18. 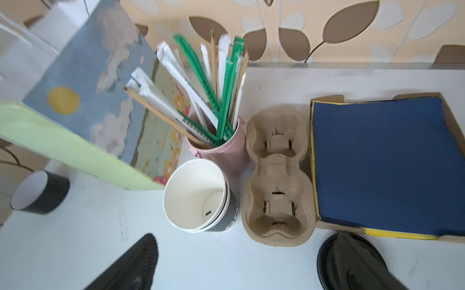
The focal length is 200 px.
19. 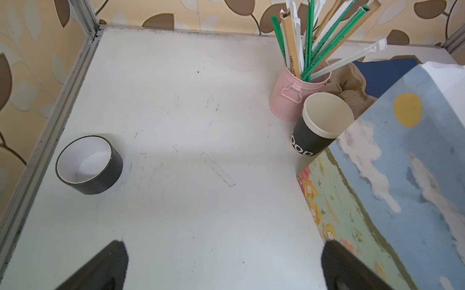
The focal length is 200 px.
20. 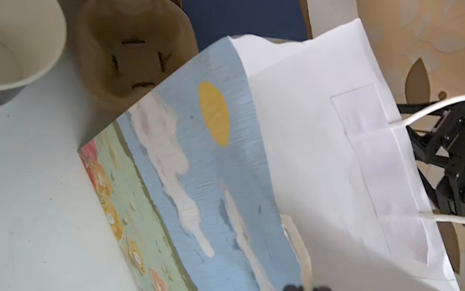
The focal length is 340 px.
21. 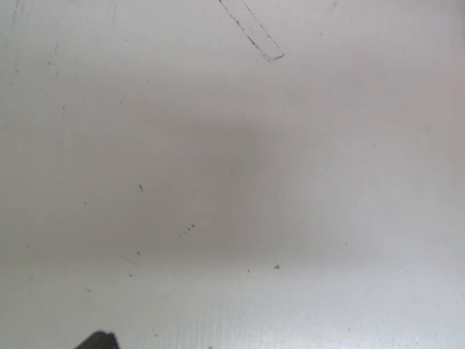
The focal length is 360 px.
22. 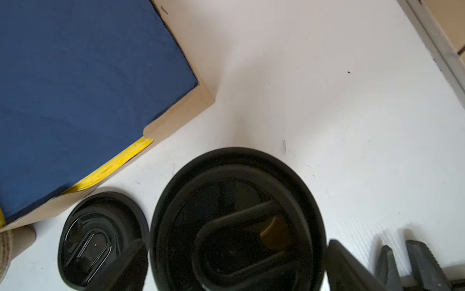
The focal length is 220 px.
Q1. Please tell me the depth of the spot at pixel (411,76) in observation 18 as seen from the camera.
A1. 382 mm

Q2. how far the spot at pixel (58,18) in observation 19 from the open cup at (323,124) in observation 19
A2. 653 mm

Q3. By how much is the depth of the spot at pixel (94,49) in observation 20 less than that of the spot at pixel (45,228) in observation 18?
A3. 146 mm

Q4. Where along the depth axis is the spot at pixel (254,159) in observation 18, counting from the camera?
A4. 328 mm

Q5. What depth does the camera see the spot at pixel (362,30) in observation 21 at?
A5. 228 mm

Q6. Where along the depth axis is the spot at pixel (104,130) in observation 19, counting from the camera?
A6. 408 mm

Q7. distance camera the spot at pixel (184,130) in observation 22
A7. 231 mm

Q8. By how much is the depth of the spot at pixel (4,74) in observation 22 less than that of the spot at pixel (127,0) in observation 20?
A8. 139 mm

